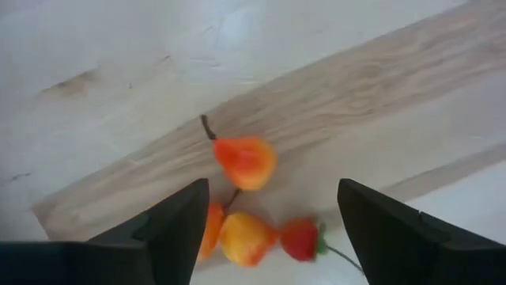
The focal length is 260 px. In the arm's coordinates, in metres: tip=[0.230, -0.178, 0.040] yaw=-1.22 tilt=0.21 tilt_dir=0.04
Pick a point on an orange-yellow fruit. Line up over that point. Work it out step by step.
Orange-yellow fruit: at (241, 237)
Going straight down, the gripper lands at: (269, 171)
Error right in the picture ≈ -0.017 m
Error up in the picture ≈ -0.037 m
Picture right, in the arm's axes = (cos(yaw), sin(yaw)) = (cos(-1.22), sin(-1.22)) = (0.344, -0.939)
Picture up, in the arm's axes = (-sin(yaw), cos(yaw)) = (0.939, 0.344)
Move = error right * picture right + error up * picture up = -0.017 * (0.344, -0.939) + (-0.037) * (0.939, 0.344) = (-0.041, 0.003) m
Goal = tip + move = (0.230, -0.178) + (-0.041, 0.003) = (0.189, -0.175) m
Length of the move = sqrt((-0.041)^2 + 0.003^2) = 0.041 m
Lined up already (within 0.02 m)? 0.041 >= 0.02, so no
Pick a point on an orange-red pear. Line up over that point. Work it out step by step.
Orange-red pear: at (245, 161)
Going straight down, the gripper lands at: (269, 171)
Error right in the picture ≈ -0.014 m
Error up in the picture ≈ 0.006 m
Picture right, in the arm's axes = (cos(yaw), sin(yaw)) = (cos(-1.22), sin(-1.22)) = (0.344, -0.939)
Picture up, in the arm's axes = (-sin(yaw), cos(yaw)) = (0.939, 0.344)
Move = error right * picture right + error up * picture up = -0.014 * (0.344, -0.939) + 0.006 * (0.939, 0.344) = (0.001, 0.015) m
Goal = tip + move = (0.230, -0.178) + (0.001, 0.015) = (0.231, -0.163) m
Length of the move = sqrt(0.001^2 + 0.015^2) = 0.015 m
Lined up already (within 0.02 m)? 0.015 < 0.02, so yes
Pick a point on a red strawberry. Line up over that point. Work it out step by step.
Red strawberry: at (300, 239)
Going straight down, the gripper lands at: (269, 171)
Error right in the picture ≈ 0.018 m
Error up in the picture ≈ -0.043 m
Picture right, in the arm's axes = (cos(yaw), sin(yaw)) = (cos(-1.22), sin(-1.22)) = (0.344, -0.939)
Picture up, in the arm's axes = (-sin(yaw), cos(yaw)) = (0.939, 0.344)
Move = error right * picture right + error up * picture up = 0.018 * (0.344, -0.939) + (-0.043) * (0.939, 0.344) = (-0.034, -0.032) m
Goal = tip + move = (0.230, -0.178) + (-0.034, -0.032) = (0.196, -0.210) m
Length of the move = sqrt((-0.034)^2 + (-0.032)^2) = 0.047 m
Lined up already (within 0.02 m)? 0.047 >= 0.02, so no
